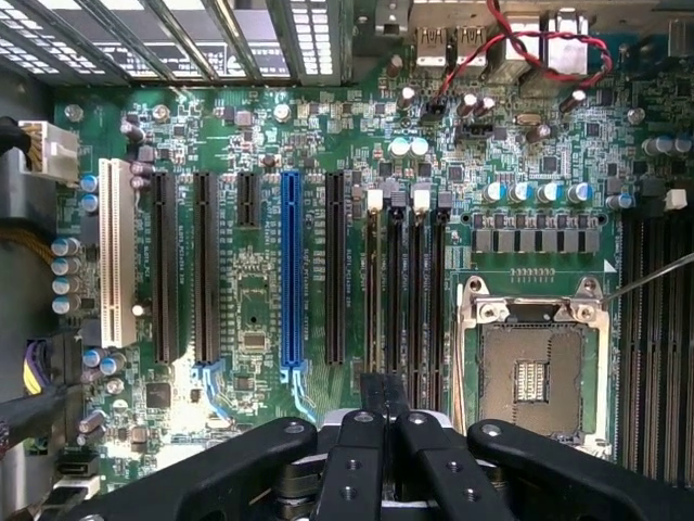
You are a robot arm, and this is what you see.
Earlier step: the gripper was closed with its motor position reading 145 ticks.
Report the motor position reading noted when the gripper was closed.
145 ticks
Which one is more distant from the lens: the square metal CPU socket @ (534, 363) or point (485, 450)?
The square metal CPU socket @ (534, 363)
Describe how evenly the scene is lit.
The scene is fairly well lit, with a bright glare patch toward the lower left of the board.
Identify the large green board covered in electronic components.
It is a computer motherboard.
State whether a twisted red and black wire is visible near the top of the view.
Yes, it is.
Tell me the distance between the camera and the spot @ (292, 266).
19.9 centimeters
